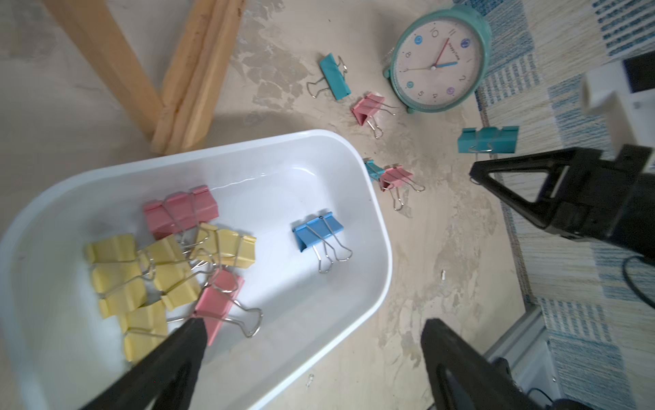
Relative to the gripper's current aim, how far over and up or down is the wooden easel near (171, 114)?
left by 103 millimetres / up by 65 millimetres

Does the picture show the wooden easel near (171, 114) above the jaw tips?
yes

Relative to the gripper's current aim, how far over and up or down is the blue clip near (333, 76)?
right by 21 millimetres / up by 87 millimetres

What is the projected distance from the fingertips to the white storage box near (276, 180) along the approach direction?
163 millimetres

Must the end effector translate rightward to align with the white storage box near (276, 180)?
no

